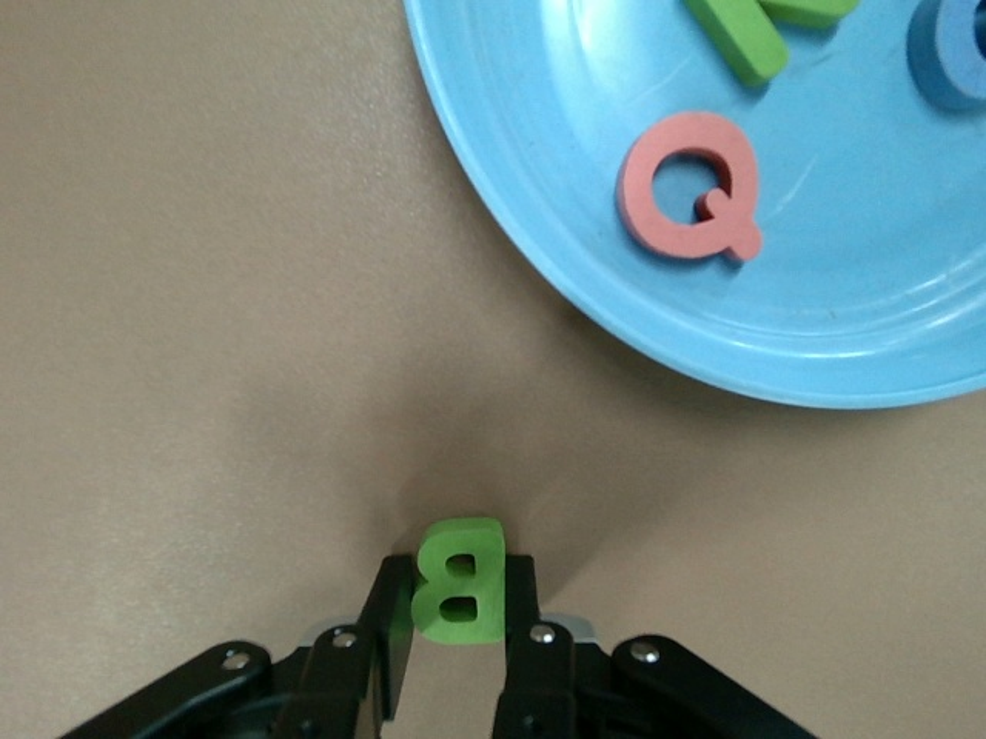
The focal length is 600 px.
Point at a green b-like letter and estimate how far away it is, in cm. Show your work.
Pixel: (456, 607)
Edge pixels: (424, 581), (504, 581)
Apparent span = 504 − 424 = 80 px
Actual span ≈ 2.0 cm
Distance = focal length × actual span / apparent span = 600 × 2.0 / 80 = 15.0 cm
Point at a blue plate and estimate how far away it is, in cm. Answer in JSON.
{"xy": [857, 311], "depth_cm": 14.7}
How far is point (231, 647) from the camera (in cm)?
11.0
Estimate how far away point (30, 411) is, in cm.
14.8
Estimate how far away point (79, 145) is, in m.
0.140
